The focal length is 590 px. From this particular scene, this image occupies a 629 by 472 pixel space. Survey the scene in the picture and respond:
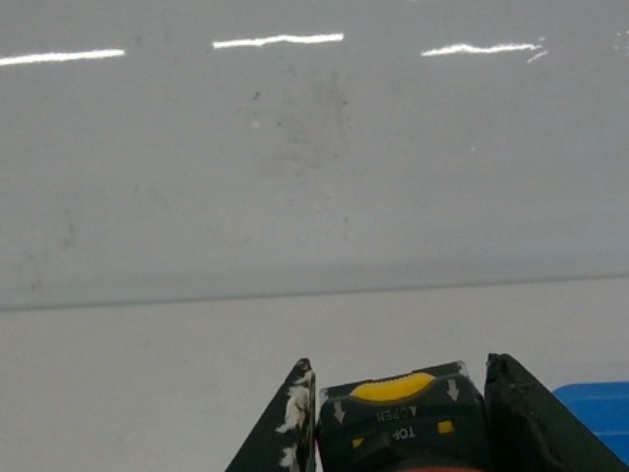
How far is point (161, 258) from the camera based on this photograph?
57.9cm

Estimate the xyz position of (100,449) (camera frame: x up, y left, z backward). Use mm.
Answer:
(-164, 163, -453)

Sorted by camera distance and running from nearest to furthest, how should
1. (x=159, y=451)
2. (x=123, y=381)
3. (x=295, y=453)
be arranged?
1. (x=295, y=453)
2. (x=159, y=451)
3. (x=123, y=381)

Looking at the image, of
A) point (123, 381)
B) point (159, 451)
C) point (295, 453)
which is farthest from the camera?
point (123, 381)

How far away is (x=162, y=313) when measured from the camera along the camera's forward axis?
571 mm

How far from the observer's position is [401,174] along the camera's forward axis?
21.06 inches

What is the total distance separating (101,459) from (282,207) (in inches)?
10.15

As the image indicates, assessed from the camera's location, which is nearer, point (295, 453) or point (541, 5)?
point (295, 453)

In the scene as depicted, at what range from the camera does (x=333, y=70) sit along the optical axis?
19.85 inches

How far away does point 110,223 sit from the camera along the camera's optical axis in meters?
0.57

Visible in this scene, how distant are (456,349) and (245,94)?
28.5 cm

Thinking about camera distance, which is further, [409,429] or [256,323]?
[256,323]

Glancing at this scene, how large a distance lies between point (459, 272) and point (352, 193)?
133 mm

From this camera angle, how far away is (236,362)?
1.666ft

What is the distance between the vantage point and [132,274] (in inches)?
23.09

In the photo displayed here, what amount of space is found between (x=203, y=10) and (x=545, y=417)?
0.48 metres

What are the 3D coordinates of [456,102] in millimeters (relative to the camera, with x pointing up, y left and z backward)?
(118, -125, -509)

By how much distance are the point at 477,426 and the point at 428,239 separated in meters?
0.48

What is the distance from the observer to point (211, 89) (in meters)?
0.52

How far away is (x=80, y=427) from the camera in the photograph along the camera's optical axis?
47.2 cm

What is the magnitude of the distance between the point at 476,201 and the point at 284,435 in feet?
1.62

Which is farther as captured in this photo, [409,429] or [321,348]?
[321,348]

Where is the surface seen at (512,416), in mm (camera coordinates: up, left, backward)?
(-26, -29, -83)
